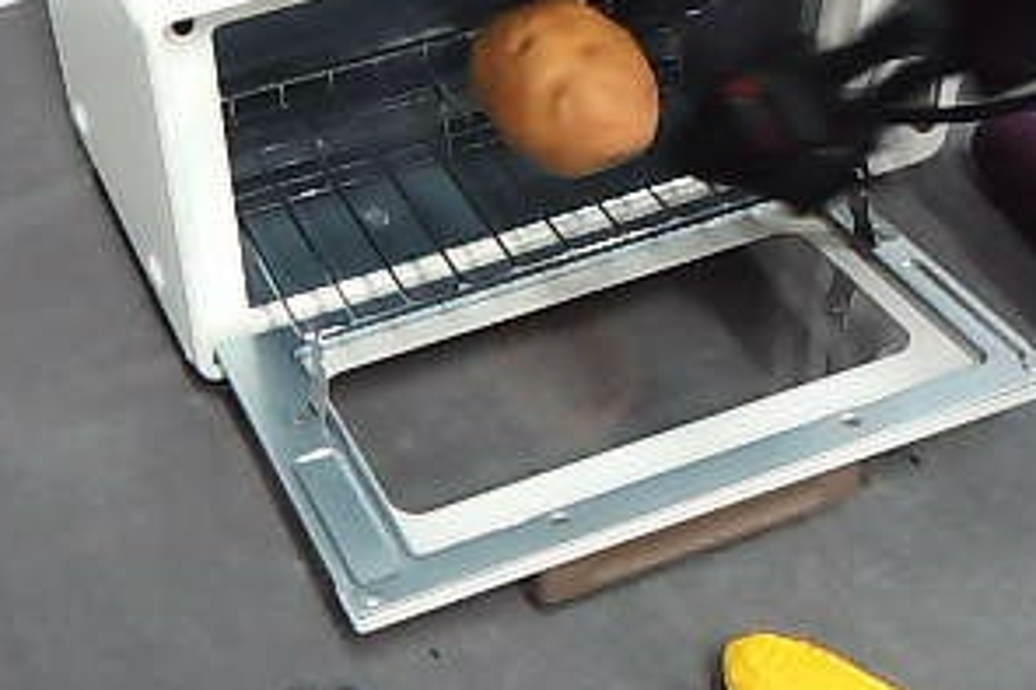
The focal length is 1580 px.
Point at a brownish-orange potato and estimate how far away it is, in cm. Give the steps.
Pixel: (561, 78)
Edge pixels: (525, 4), (606, 167)
Size in the image = √((606 − 525)² + (167 − 4)²) = 182 px
Real size ≈ 7.4 cm
Depth = focal length × real size / size in the image = 1580 × 7.4 / 182 = 64.2 cm
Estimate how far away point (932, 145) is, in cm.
71.9
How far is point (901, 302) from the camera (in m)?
0.640
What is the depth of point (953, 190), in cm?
74.4
